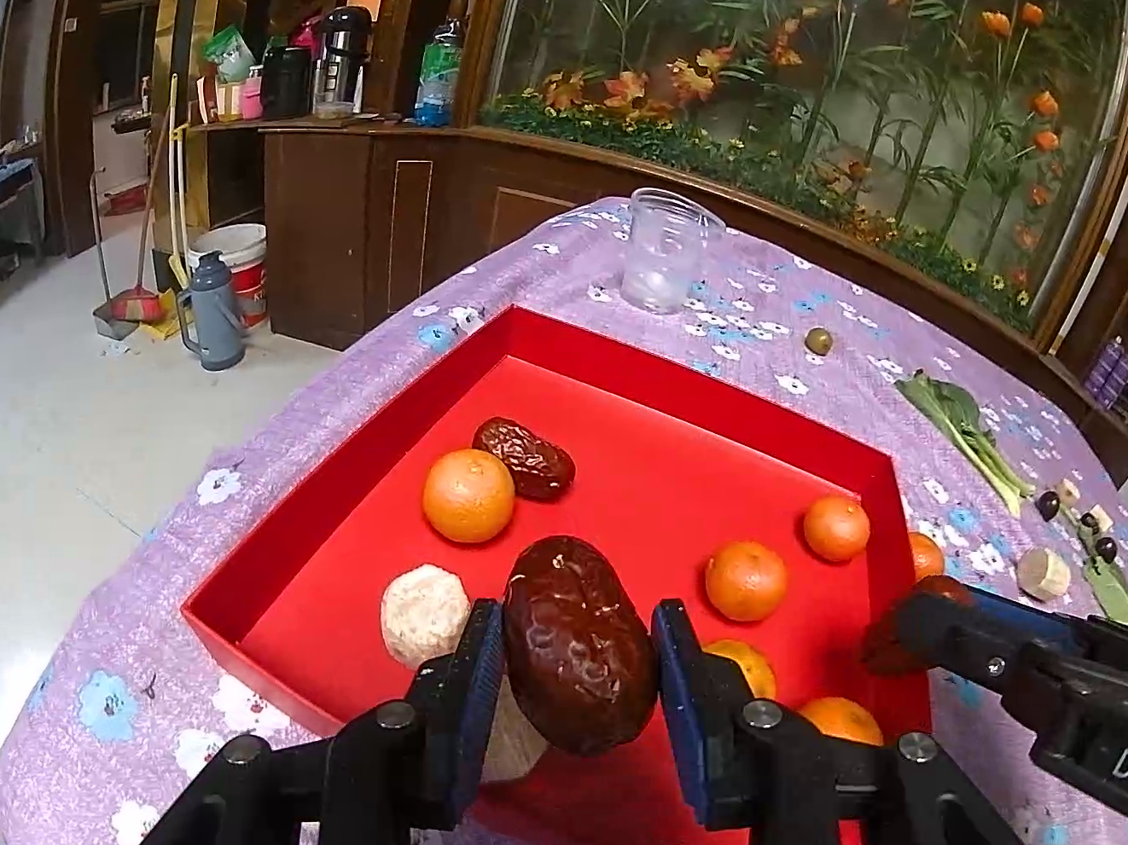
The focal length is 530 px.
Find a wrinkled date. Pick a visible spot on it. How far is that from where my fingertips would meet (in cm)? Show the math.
Where the fingertips would meet: at (578, 612), depth: about 13.1 cm
Wrinkled date: at (579, 653), depth: about 9.8 cm
Ahead = object depth - fingertip depth = 9.8 - 13.1 = -3.3 cm
Right of the fingertips: about 0.0 cm
Down from the fingertips: about 0.0 cm
Distance = sqrt(ahead^2 + right^2 + down^2) = sqrt((-3.3)^2 + 0.0^2 + 0.0^2) = 3.3 cm
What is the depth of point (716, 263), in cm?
52.6
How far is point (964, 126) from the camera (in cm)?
87.6
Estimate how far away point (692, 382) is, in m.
0.27
